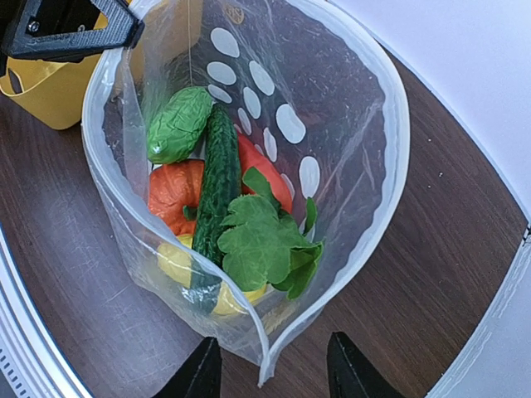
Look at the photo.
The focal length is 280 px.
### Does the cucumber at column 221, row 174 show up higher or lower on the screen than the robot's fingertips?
higher

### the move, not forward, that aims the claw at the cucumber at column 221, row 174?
left 3.2 cm / up 3.1 cm

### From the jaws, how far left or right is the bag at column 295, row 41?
right 1.1 cm

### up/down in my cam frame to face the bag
up

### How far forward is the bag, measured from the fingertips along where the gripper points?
approx. 8.7 cm

